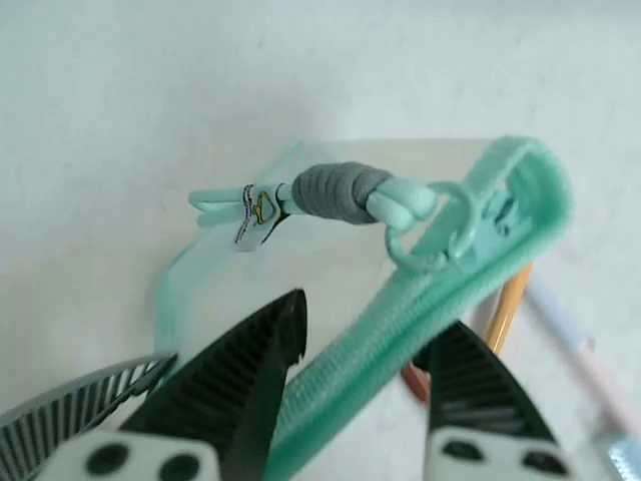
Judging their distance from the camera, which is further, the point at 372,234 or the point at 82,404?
the point at 372,234

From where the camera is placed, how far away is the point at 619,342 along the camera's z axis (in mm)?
270

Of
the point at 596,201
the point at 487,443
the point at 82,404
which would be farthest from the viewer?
the point at 596,201

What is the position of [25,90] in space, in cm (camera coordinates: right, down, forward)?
(-21.8, -10.8, 32.3)

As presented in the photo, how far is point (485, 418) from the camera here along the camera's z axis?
86mm

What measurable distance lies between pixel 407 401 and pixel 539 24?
0.248 m

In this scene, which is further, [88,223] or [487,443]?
[88,223]

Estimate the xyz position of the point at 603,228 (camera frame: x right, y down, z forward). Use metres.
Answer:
(0.165, -0.007, 0.274)

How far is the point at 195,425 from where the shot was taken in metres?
0.083

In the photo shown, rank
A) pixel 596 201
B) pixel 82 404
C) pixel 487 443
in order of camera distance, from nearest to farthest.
pixel 487 443 < pixel 82 404 < pixel 596 201

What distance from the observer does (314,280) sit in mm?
295

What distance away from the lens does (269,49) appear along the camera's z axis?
11.88 inches

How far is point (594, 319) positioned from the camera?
10.71 inches

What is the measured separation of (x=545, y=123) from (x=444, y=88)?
6.5 centimetres

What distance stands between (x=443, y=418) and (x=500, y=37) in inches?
10.52

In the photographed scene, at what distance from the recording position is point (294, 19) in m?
0.300

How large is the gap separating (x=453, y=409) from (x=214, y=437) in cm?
4.5

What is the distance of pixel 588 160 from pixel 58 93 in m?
0.356

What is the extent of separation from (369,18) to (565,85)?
12.9 centimetres

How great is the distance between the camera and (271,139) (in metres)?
0.300

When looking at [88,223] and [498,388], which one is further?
[88,223]

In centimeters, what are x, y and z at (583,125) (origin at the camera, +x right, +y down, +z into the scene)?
(15.4, -7.0, 27.6)

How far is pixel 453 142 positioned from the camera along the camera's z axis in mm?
286
